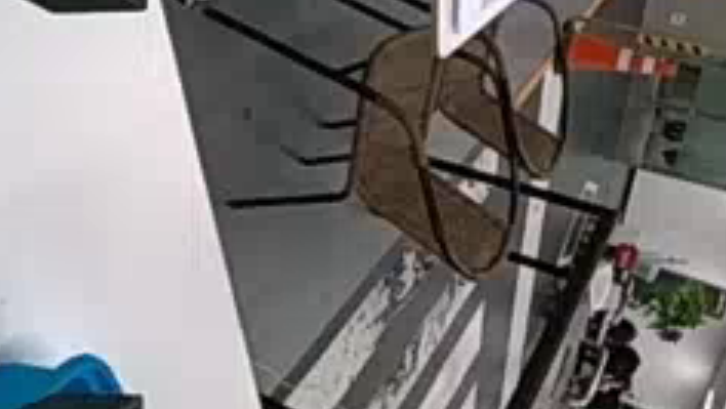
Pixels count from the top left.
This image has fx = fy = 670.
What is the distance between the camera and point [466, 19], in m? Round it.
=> 1.16 m
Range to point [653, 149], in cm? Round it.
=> 1047 cm
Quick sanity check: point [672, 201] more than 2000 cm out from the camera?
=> no
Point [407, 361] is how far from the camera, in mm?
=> 3705 mm
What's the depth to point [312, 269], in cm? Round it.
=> 246 cm
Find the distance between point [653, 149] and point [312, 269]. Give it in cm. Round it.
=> 943 cm
